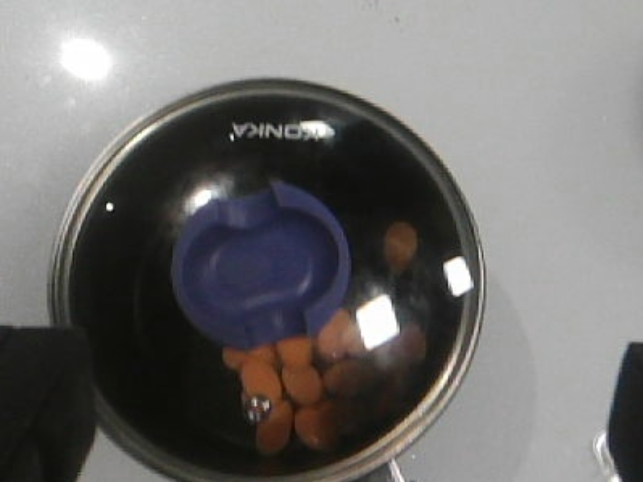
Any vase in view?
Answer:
No
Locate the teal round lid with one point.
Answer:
No teal round lid visible
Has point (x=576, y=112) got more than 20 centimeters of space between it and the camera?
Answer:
Yes
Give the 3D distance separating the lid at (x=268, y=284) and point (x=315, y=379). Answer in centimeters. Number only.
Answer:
5.4
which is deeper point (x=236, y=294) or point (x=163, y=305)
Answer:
point (x=163, y=305)
